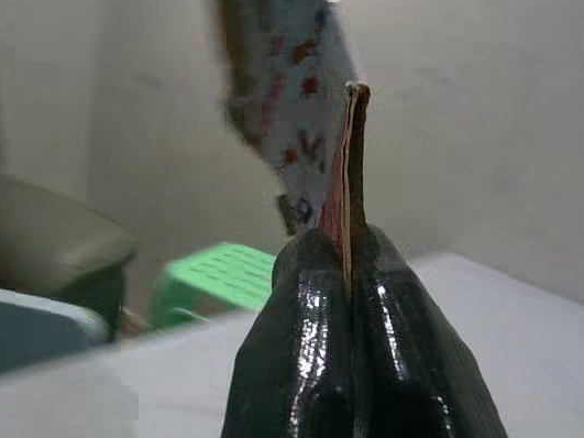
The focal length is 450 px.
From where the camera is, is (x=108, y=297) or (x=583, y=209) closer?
(x=583, y=209)

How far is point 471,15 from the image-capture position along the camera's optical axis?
832 mm

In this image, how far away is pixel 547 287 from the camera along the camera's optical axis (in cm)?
80.6

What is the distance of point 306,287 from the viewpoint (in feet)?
0.23

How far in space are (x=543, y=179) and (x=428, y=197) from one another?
0.678 ft

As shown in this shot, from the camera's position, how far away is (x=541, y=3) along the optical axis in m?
0.79

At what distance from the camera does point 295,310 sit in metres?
0.07

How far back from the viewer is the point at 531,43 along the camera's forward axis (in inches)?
31.48

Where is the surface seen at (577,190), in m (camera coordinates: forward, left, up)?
(0.785, -0.512, 0.050)

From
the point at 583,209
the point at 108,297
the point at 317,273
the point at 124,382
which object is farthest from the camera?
the point at 108,297

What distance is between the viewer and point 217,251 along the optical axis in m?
0.97

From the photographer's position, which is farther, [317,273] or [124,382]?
[124,382]

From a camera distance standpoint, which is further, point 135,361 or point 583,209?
point 583,209

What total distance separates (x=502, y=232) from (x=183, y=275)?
602 mm

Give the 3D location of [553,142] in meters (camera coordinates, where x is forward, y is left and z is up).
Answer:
(0.794, -0.473, 0.138)

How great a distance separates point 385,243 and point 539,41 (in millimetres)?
897

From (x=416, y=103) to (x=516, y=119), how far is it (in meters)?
0.19

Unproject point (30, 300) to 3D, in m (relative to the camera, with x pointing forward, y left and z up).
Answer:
(0.541, 0.318, -0.100)

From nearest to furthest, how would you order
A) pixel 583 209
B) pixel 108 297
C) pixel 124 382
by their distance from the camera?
pixel 124 382 < pixel 583 209 < pixel 108 297

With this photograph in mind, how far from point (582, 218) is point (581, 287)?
0.12 meters

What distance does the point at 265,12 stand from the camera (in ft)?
0.51

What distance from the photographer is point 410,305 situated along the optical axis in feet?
0.22

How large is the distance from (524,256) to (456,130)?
0.27 metres
